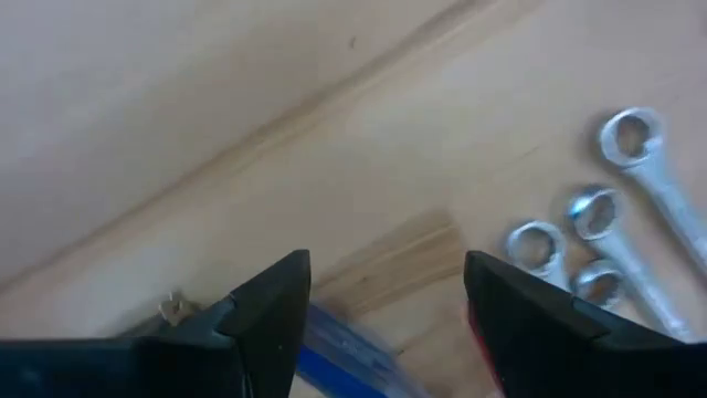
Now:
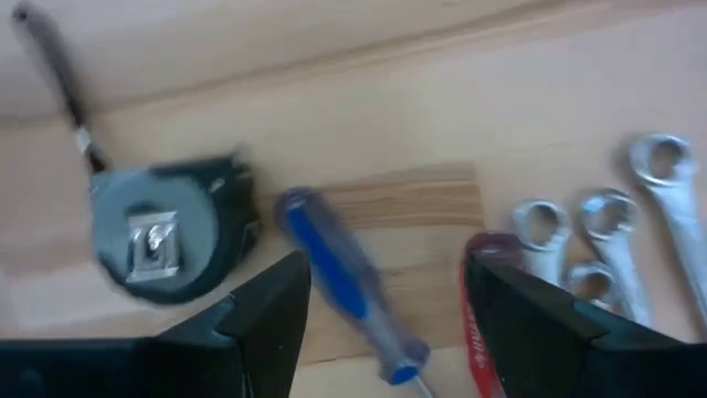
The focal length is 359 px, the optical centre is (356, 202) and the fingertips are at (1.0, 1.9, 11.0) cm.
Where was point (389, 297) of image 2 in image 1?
[408, 377]
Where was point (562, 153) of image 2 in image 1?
[533, 165]
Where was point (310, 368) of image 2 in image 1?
out of view
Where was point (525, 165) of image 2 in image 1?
[499, 191]
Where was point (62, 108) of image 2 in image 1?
out of view
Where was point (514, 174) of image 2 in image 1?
[490, 204]
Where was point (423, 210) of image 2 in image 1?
[410, 275]
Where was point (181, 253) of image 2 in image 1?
out of view
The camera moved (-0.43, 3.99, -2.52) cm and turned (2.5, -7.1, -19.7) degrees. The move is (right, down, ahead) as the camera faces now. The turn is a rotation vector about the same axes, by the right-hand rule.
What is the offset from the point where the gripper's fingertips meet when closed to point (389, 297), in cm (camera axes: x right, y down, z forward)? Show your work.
Match in image 1: (408, 377)
Lens distortion: small
Corrected for the turn = (408, 377) rotated by (-2.5, 7.1, 19.7) degrees = (387, 415)
Shift in y = 415 - 297 = 118 px
Pixels from centre = 415 - 202 = 213 px
Depth = (focal length × move down - pixels from centre × move ahead) / shift = (359 × 3.99 - 213 × (-2.52)) / 118 = (1432.41 - (-536.76)) / 118 = 1969.17 / 118 = 16.7 cm
Right of the camera = (x - centre x) × depth / focal length = (389 - 356) × 16.7 / 359 = 1.5 cm
Down from the camera = (y - centre y) × depth / focal length = (297 - 202) × 16.7 / 359 = 4.4 cm
From the fingertips = (right, down, depth) - fingertips = (1.5, 4.4, 16.7) - (1.0, 1.9, 11.0) = (0.5, 2.5, 5.7) cm
Between the fingers? no
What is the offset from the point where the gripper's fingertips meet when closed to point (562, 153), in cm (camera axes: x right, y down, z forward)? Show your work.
Match in image 1: (533, 165)
Lens distortion: small
Corrected for the turn = (533, 165) rotated by (-2.5, 7.1, 19.7) degrees = (591, 253)
Shift in y = 253 - 153 = 100 px
Pixels from centre = 253 - 202 = 51 px
Depth = (focal length × move down - pixels from centre × move ahead) / shift = (359 × 3.99 - 51 × (-2.52)) / 100 = (1432.41 - (-128.52)) / 100 = 1560.93 / 100 = 15.6 cm
Right of the camera = (x - centre x) × depth / focal length = (562 - 356) × 15.6 / 359 = 9.0 cm
Down from the camera = (y - centre y) × depth / focal length = (153 - 202) × 15.6 / 359 = -2.1 cm
From the fingertips = (right, down, depth) - fingertips = (9.0, -2.1, 15.6) - (1.0, 1.9, 11.0) = (8.0, -4.0, 4.6) cm
Between the fingers? no
